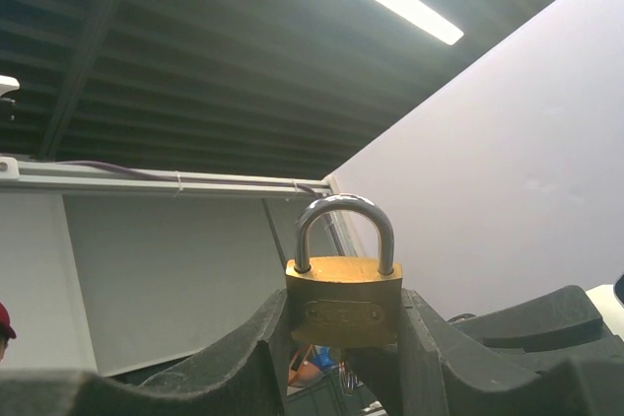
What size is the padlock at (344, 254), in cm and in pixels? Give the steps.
Actual span: about 5.1 cm
Opposite edges: (344, 194), (344, 348)
Span in the image = 348 - 194 = 154 px
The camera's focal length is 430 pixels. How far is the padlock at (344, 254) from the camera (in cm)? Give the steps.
Distance from the camera = focal length * actual span / span in the image = 430 * 5.1 / 154 = 14.2 cm
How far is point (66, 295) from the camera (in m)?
2.437
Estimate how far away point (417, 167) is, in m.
0.801
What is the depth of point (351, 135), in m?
3.539
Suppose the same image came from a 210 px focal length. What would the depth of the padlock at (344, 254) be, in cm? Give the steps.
Distance from the camera = focal length * actual span / span in the image = 210 * 5.1 / 154 = 7.0 cm
